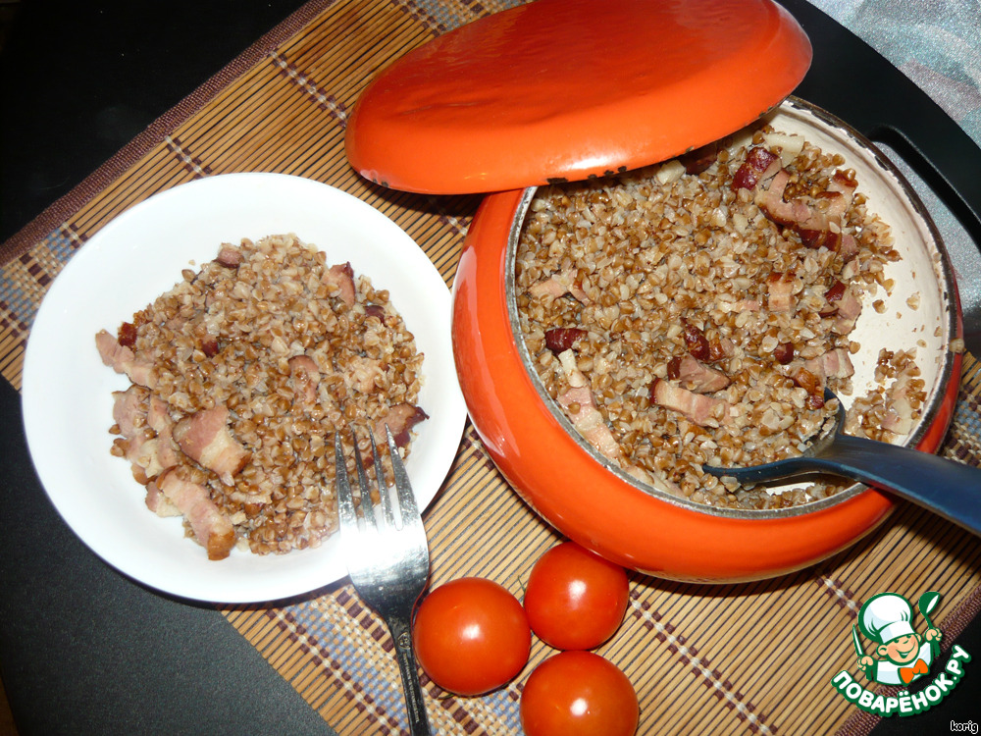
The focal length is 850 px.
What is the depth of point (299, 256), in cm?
41.4
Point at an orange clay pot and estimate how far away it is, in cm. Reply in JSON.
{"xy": [630, 501], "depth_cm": 31.0}
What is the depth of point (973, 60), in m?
0.47
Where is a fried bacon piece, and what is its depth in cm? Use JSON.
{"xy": [198, 513], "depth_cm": 38.2}
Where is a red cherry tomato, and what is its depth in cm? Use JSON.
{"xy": [471, 636], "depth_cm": 38.8}
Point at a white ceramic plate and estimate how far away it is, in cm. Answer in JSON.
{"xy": [136, 284], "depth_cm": 41.0}
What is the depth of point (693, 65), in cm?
30.9
